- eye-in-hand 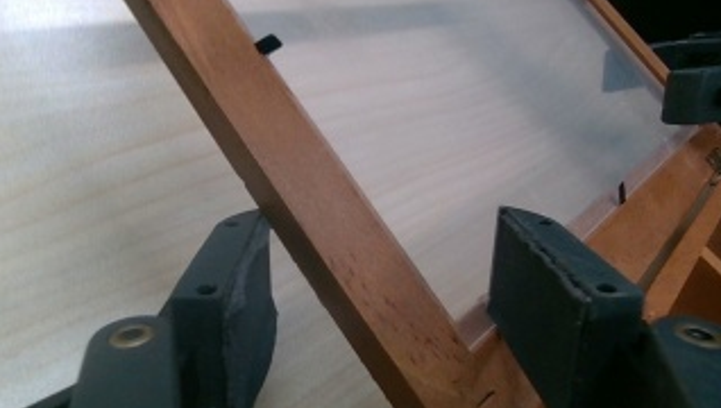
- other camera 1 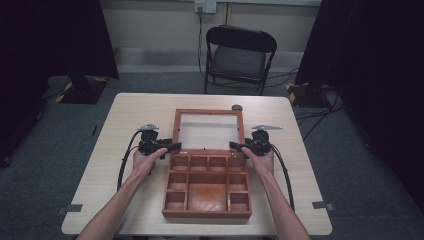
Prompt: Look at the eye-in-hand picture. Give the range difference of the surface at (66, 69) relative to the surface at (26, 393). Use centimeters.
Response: 5.9 cm

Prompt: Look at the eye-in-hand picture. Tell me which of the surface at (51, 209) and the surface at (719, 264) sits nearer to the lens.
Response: the surface at (51, 209)

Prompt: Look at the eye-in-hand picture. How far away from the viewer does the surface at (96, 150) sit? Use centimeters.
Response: 14.4 cm

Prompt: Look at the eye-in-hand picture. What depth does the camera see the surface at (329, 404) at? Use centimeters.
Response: 13.0 cm

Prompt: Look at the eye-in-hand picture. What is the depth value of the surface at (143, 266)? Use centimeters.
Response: 12.9 cm

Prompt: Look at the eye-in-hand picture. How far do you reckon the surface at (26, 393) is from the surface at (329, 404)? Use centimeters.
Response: 7.2 cm

